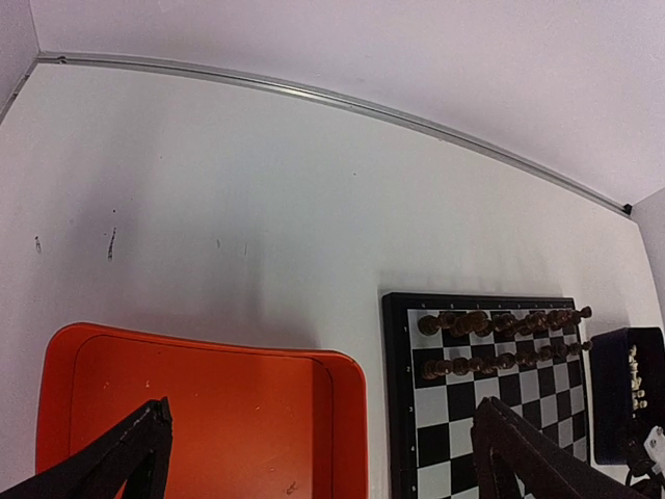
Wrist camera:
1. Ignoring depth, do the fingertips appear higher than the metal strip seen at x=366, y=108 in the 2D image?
No
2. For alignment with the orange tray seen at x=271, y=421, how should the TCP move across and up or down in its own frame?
3.5 cm to the left; 11.6 cm down
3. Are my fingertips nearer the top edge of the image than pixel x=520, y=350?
No
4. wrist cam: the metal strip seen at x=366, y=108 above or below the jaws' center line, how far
6.3 cm up
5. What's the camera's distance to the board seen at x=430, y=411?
24.9 cm
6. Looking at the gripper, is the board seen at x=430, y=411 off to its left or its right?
Right
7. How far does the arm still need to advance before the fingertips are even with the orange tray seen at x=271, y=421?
8.6 cm
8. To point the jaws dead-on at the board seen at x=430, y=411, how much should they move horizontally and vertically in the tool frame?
8.5 cm to the right; 13.8 cm down
